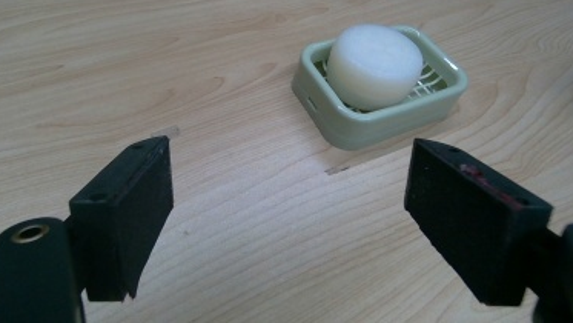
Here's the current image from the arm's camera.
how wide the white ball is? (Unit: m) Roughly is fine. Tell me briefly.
The white ball is roughly 0.07 metres across.

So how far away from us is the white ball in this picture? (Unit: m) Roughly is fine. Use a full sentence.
The camera's distance to the white ball comes out to 0.23 metres.

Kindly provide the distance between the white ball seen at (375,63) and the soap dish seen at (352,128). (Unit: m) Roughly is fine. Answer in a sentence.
The distance from the white ball seen at (375,63) to the soap dish seen at (352,128) is 0.05 metres.

